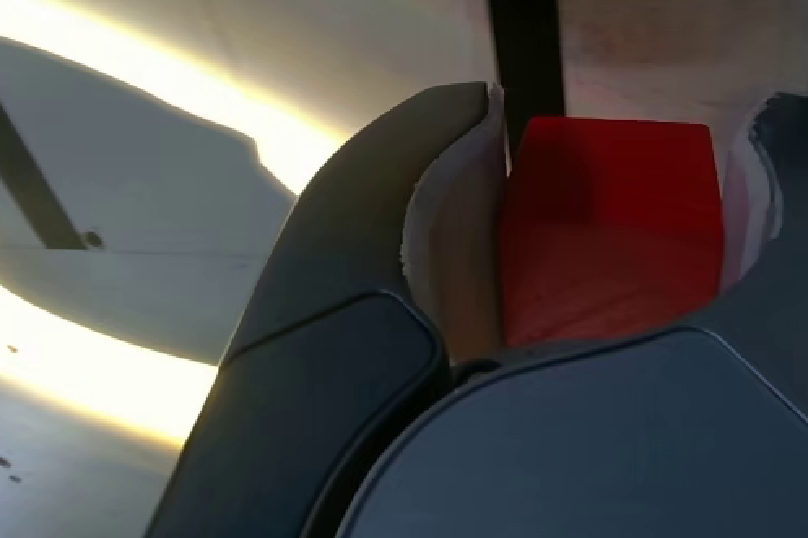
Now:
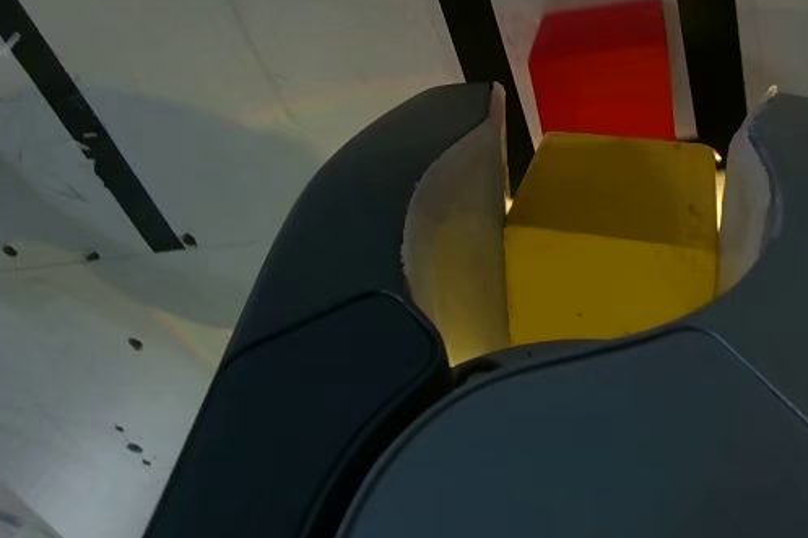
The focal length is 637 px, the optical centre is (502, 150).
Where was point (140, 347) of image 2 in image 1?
[16, 351]
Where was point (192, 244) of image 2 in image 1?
[98, 245]
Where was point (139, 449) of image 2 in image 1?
[9, 463]
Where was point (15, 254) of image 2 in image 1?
out of view
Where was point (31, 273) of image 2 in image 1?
out of view
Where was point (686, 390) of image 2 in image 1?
on the gripper
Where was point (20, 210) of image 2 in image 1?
out of view
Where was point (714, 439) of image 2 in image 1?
on the gripper
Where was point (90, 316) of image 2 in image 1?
out of view
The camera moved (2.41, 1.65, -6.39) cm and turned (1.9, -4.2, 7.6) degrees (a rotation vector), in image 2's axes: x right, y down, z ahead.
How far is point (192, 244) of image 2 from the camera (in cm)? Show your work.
Match in image 1: (98, 245)
Lens distortion: small
Corrected for the turn = (98, 245) rotated by (-1.9, 4.2, -7.6) degrees = (175, 310)
Parallax in y = 310 - 244 = 66 px
Pixels from centre = 310 - 150 = 160 px
Depth = (focal length × move down - pixels from centre × move ahead) / parallax = (637 × 1.65 - 160 × (-6.39)) / 66 = (1051.05 - (-1022.4)) / 66 = 2073.45 / 66 = 31.4 cm
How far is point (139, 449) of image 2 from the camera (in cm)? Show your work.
Match in image 1: (9, 463)
Lens distortion: small
Corrected for the turn = (9, 463) rotated by (-1.9, 4.2, -7.6) degrees = (116, 531)
Parallax in y = 531 - 449 = 82 px
Pixels from centre = 531 - 150 = 381 px
Depth = (focal length × move down - pixels from centre × move ahead) / parallax = (637 × 1.65 - 381 × (-6.39)) / 82 = (1051.05 - (-2434.59)) / 82 = 3485.64 / 82 = 42.5 cm
